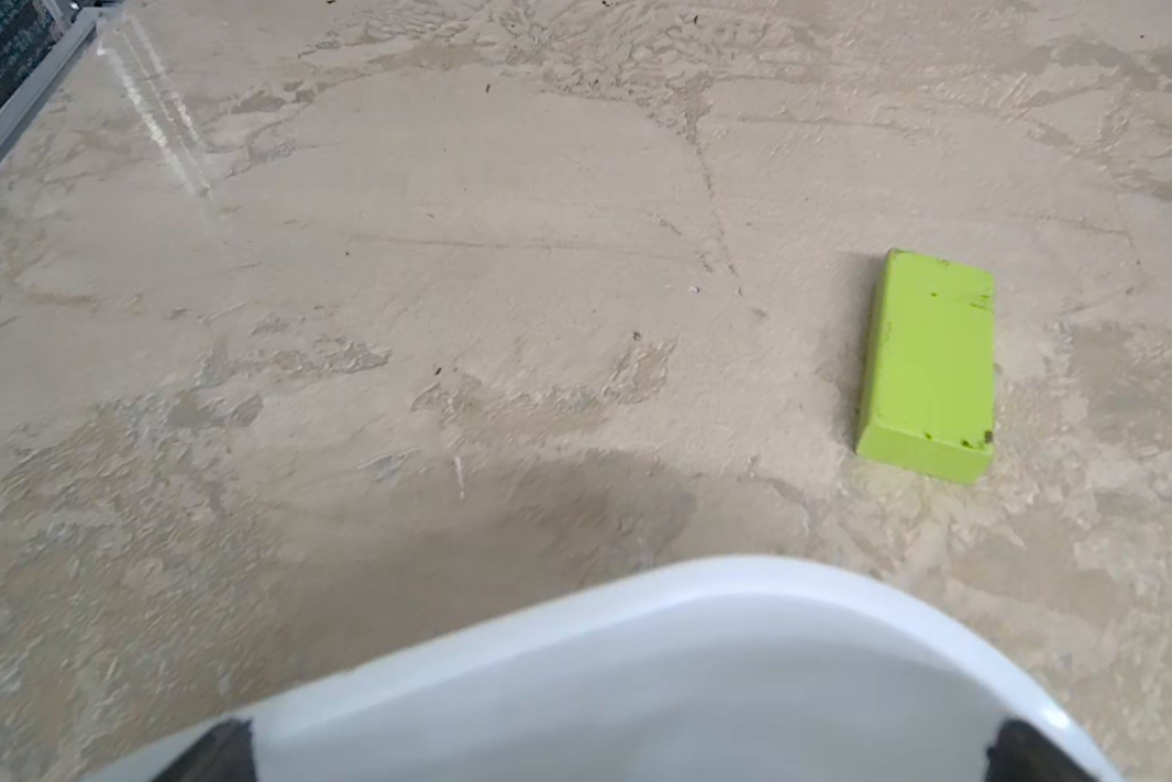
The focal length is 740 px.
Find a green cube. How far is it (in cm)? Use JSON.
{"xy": [928, 345], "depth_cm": 19.1}
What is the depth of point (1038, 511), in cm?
17.8
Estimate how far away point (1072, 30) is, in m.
0.296
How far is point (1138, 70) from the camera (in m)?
0.280
